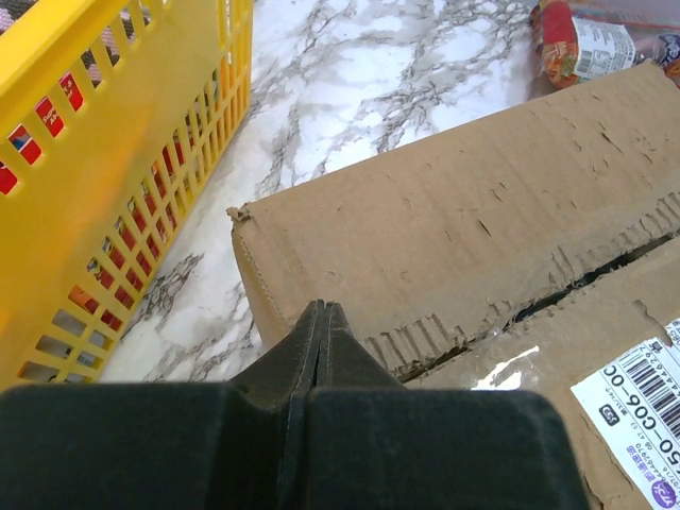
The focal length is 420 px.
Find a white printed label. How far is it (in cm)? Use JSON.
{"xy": [606, 43], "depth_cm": 44.5}
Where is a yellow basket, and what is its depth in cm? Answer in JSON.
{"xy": [125, 95], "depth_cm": 21.2}
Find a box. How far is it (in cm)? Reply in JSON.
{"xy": [440, 236], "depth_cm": 17.7}
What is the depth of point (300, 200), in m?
0.18
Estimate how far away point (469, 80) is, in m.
0.49
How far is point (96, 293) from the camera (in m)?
0.25
